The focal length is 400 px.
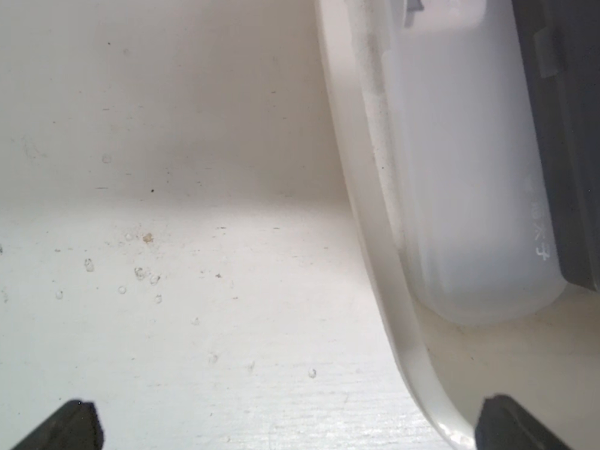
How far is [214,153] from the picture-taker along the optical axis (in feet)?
0.604

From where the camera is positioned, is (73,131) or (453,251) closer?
(73,131)

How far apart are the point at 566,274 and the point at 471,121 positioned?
7.9 cm

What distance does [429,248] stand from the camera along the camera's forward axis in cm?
19.9

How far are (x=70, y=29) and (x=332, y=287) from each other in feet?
0.534

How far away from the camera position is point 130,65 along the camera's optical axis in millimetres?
176

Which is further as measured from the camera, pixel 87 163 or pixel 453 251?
pixel 453 251

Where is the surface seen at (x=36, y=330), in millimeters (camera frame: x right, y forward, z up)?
(-115, 178, -42)

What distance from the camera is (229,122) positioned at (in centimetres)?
18.4

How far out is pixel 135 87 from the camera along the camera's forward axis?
0.580ft

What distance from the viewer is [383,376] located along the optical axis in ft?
0.671

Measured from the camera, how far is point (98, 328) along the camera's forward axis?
0.598 feet

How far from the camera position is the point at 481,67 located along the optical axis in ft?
0.629

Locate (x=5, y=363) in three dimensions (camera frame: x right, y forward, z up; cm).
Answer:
(-12.8, 17.8, -5.6)

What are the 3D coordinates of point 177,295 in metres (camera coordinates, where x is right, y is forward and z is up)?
(-0.056, 0.186, -0.029)

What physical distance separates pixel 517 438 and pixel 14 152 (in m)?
0.202

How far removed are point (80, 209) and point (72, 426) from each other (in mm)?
112

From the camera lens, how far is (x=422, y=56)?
0.612 ft

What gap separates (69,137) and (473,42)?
0.630 ft

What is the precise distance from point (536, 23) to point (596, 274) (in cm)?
10.1

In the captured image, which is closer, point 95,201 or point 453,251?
point 95,201
